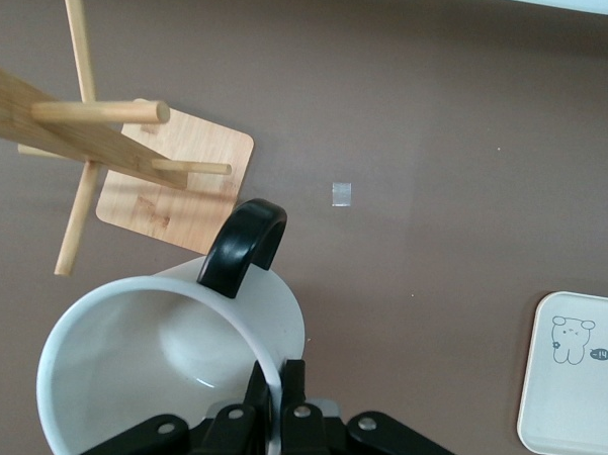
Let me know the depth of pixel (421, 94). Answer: 51.0 cm
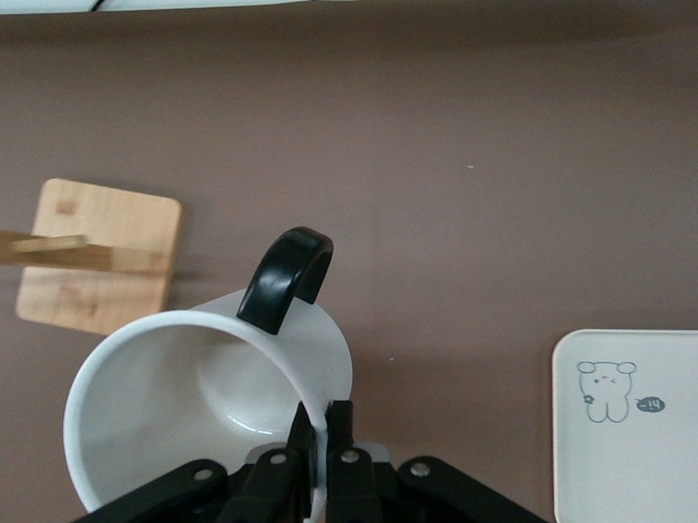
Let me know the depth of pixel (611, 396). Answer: 43.5 cm
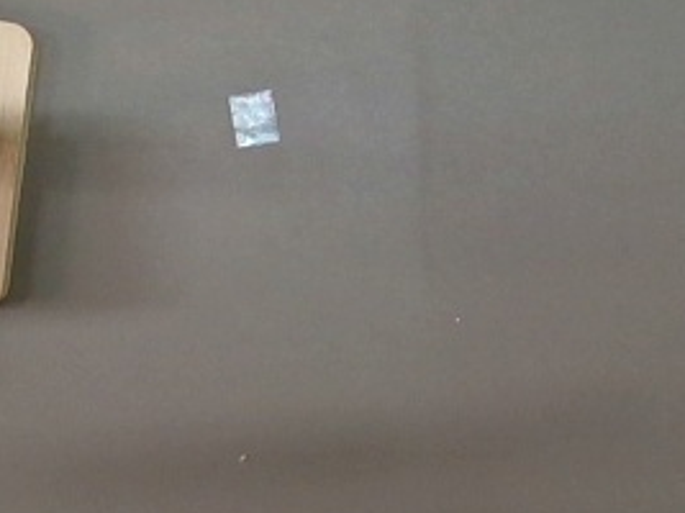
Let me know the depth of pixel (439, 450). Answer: 56.8 cm
